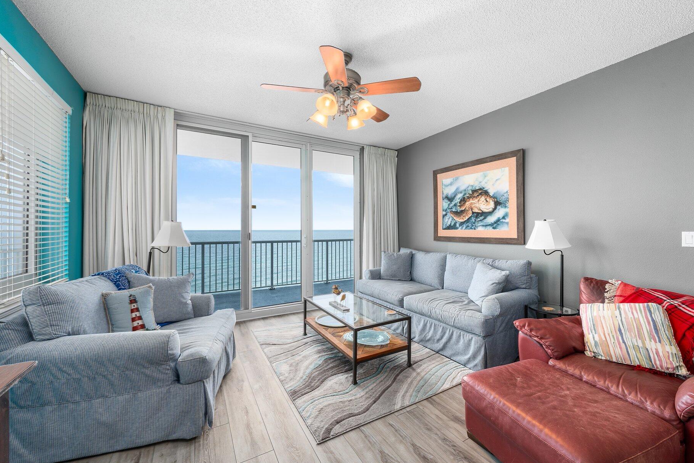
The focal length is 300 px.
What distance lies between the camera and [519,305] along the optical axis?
8.76 feet

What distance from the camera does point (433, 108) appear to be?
3.35 metres

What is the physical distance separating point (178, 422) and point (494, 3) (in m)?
3.07

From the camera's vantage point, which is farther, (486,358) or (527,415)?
(486,358)

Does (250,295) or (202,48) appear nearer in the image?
(202,48)

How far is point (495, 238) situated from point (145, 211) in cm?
393

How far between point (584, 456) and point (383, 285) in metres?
2.76

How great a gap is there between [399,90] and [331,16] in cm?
68

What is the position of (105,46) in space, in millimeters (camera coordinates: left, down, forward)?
(1790, -1375, 2276)

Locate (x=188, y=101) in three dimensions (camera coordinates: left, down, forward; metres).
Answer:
(1.68, -1.38, 3.23)

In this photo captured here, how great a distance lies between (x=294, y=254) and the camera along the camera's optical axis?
5.34 metres

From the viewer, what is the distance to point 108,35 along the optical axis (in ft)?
7.09

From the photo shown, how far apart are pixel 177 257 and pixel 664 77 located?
471 cm

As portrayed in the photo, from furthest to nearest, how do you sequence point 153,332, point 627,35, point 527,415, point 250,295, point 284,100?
point 250,295
point 284,100
point 627,35
point 153,332
point 527,415

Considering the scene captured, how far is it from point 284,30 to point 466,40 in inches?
50.7

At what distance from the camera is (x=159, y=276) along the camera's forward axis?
322 centimetres

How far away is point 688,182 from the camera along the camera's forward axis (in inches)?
81.5

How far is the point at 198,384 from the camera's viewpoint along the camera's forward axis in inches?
68.8

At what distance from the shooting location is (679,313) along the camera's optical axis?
1659 millimetres

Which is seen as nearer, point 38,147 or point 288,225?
point 38,147

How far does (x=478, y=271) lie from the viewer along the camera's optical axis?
9.90 feet

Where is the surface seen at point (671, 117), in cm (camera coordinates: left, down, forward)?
(-239, -84, 215)

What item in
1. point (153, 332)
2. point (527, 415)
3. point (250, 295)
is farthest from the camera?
point (250, 295)
